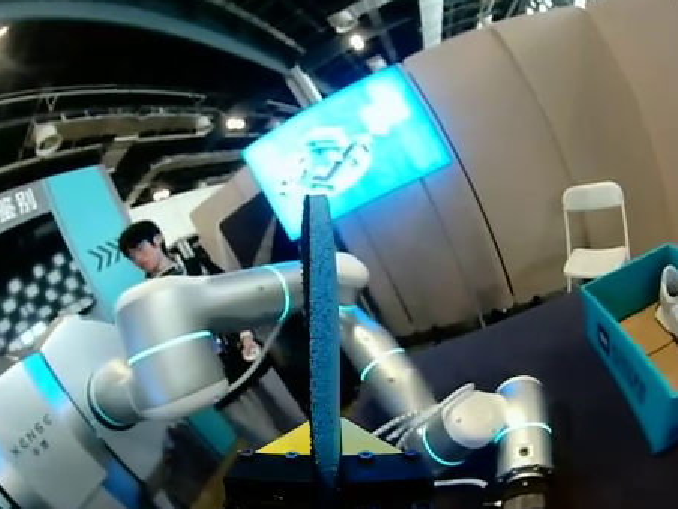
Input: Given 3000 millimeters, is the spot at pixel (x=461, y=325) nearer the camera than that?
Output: Yes
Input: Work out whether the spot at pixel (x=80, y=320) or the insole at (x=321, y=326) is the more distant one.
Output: The spot at pixel (x=80, y=320)
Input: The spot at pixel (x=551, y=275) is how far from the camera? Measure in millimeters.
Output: 1791 millimeters
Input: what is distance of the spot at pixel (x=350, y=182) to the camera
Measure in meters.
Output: 1.752 meters
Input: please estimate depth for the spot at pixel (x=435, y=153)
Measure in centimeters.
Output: 163.0 centimeters
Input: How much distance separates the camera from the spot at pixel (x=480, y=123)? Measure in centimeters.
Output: 165.3 centimeters
